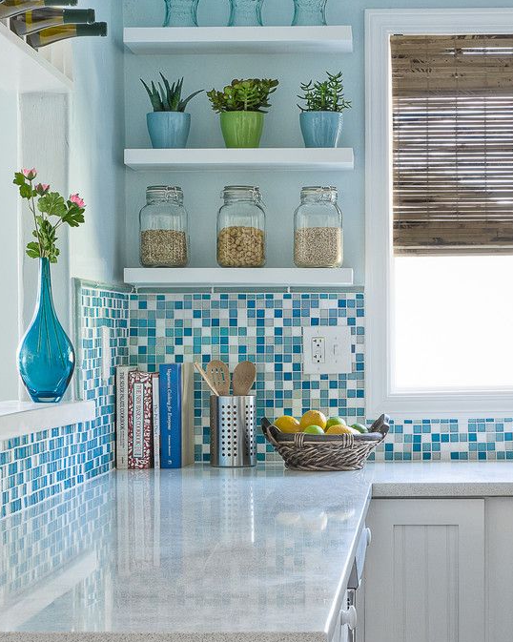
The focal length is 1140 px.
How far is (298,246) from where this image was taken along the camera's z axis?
3.30m

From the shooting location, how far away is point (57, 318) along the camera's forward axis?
103 inches

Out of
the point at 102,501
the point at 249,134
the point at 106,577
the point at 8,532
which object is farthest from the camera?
the point at 249,134

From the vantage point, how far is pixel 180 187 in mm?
3476

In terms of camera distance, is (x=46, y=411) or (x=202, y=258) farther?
(x=202, y=258)

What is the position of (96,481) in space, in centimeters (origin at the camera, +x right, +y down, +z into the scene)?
(-41, 41, 293)

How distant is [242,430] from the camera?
10.6 feet

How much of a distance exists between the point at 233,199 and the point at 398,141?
22.1 inches

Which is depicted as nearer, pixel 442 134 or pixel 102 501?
pixel 102 501

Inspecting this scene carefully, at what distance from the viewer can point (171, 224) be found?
10.9ft

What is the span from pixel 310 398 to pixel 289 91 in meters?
0.94

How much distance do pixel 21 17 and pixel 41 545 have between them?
1036 millimetres

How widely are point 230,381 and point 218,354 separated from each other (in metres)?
0.11

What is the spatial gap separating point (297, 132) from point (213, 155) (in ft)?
1.09

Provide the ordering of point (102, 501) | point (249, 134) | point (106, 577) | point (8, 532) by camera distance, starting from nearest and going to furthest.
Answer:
point (106, 577), point (8, 532), point (102, 501), point (249, 134)

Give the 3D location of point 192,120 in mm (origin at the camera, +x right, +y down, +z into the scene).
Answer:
(-197, -613, 3484)

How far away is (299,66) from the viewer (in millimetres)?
3475

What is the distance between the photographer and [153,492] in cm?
267

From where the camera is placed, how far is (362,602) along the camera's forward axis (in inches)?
113

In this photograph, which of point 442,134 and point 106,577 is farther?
point 442,134

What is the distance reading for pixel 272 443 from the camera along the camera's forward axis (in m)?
3.11

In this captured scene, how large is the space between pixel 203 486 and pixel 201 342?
718 mm

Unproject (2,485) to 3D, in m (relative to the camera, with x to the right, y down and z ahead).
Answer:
(-0.50, 0.32, 2.27)
